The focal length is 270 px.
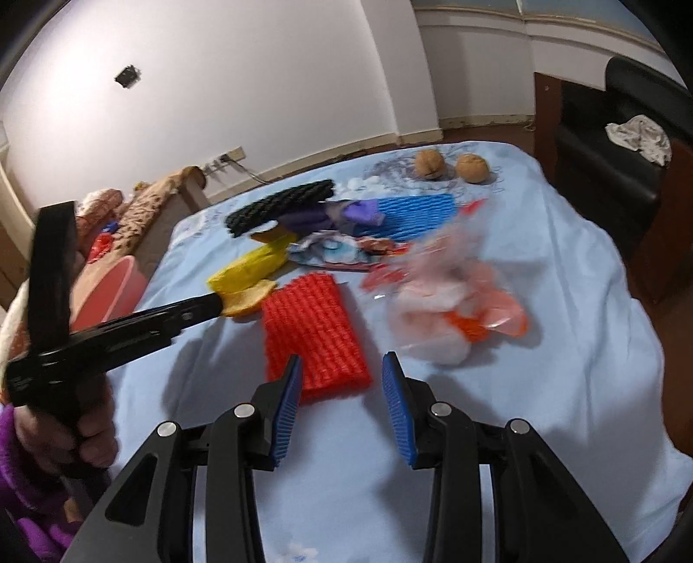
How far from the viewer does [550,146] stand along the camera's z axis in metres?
0.758

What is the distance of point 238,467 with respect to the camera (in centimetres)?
5.2

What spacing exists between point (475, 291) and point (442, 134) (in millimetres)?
1746

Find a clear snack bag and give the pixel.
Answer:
[446, 303]

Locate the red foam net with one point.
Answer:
(312, 329)

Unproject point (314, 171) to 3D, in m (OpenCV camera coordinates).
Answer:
(-0.039, -0.161, 0.325)

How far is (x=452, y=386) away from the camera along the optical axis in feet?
0.443

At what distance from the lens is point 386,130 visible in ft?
4.881

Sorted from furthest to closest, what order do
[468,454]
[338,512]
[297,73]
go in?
[297,73] > [338,512] > [468,454]

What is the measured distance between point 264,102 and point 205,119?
410mm

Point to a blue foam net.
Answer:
(412, 212)

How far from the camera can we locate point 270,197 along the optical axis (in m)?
0.205

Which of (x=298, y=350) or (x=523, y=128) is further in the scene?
(x=523, y=128)

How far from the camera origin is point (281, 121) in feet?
4.520

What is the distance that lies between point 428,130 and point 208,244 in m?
1.607

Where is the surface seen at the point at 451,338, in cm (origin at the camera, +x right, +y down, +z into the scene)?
(5.3, 2.2, 12.3)

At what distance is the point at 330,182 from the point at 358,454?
0.641 ft

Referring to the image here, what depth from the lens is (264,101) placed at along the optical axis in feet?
4.138

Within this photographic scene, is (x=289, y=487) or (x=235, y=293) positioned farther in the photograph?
(x=235, y=293)

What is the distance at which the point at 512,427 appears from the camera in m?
0.063
